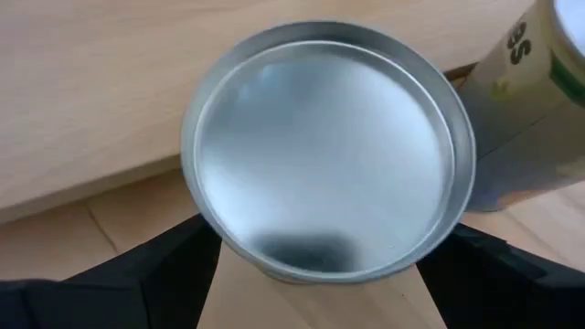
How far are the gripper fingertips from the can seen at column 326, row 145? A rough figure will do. 4cm
